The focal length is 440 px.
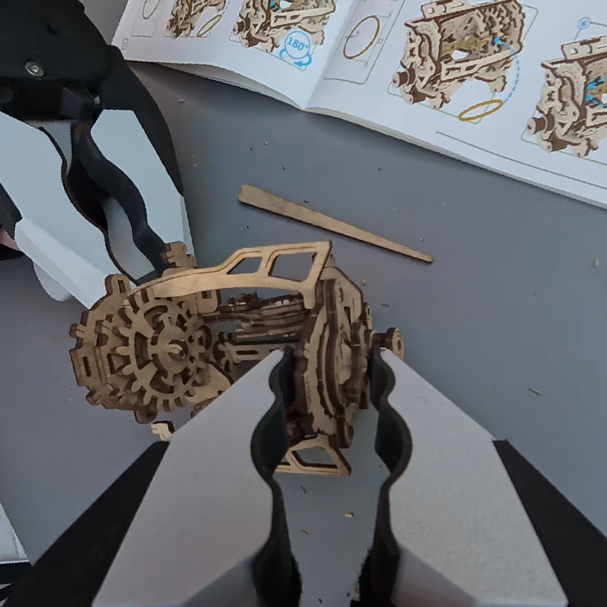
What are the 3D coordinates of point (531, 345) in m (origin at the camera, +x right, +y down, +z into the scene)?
(0.084, 0.017, 0.155)

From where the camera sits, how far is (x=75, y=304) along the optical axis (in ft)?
0.92

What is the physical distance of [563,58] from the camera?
17.6cm

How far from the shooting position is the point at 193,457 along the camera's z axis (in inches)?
3.42

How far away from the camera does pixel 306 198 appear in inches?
8.60

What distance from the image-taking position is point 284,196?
0.23 metres

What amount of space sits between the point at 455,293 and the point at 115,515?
14.2 centimetres

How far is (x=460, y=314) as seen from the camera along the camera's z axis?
171mm

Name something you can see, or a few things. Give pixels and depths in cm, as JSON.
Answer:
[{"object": "open instruction booklet", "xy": [492, 6], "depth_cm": 19.1}, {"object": "laser-cut wooden gear model", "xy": [208, 330], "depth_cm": 16.9}, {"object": "thin wooden strip", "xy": [333, 222], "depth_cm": 20.4}]

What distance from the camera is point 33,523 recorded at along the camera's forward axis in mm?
257

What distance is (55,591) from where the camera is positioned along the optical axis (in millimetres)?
60

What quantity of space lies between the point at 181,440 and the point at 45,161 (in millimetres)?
138

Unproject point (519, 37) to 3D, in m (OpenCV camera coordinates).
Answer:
(0.083, -0.096, 0.184)
